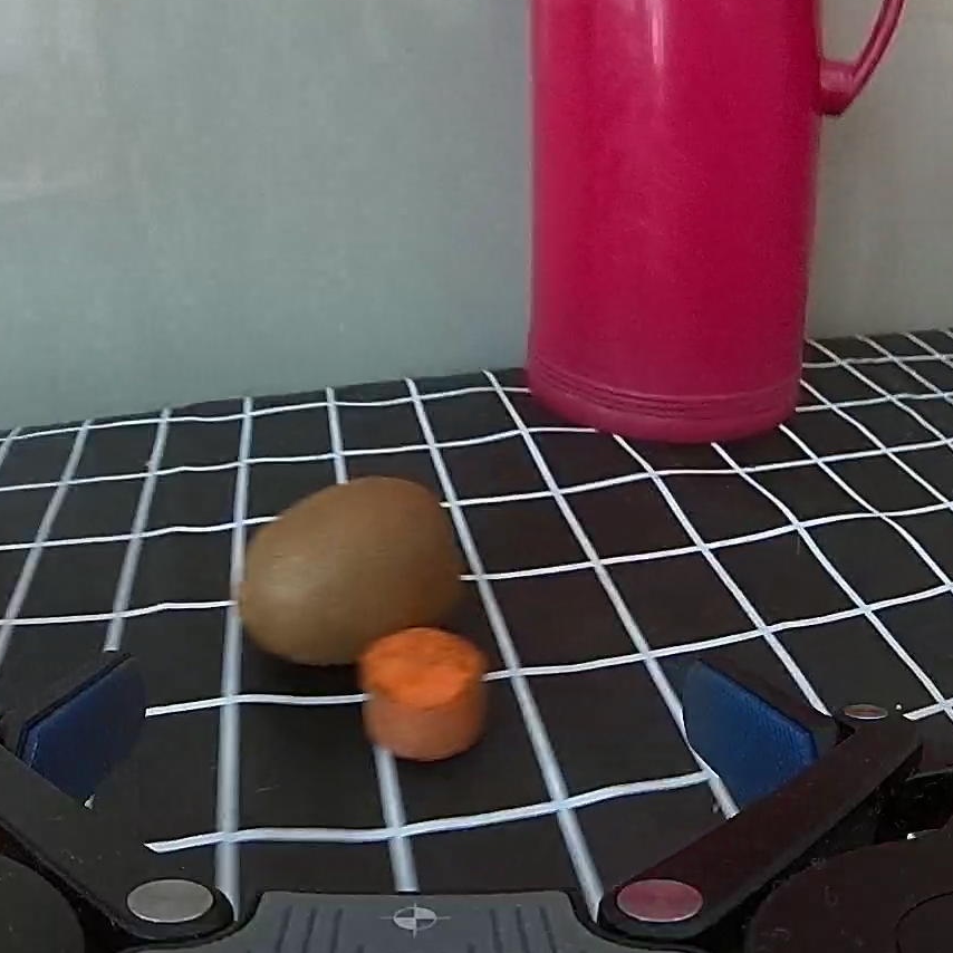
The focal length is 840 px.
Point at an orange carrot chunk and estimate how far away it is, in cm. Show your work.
Location: (426, 692)
Edges: (365, 697), (486, 693)
Span in the image = sqrt((486 - 365)^2 + (697 - 693)^2) = 121 px
Real span ≈ 2.9 cm
Distance from the camera = focal length * real span / span in the image = 840 * 2.9 / 121 = 20.1 cm
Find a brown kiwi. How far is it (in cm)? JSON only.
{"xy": [348, 567], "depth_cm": 20.9}
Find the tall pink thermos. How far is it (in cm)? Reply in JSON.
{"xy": [674, 68], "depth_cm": 28.5}
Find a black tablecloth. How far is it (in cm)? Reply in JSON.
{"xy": [863, 583], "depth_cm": 24.8}
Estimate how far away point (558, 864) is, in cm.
16.9
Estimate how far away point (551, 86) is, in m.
0.322
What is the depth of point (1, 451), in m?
0.361
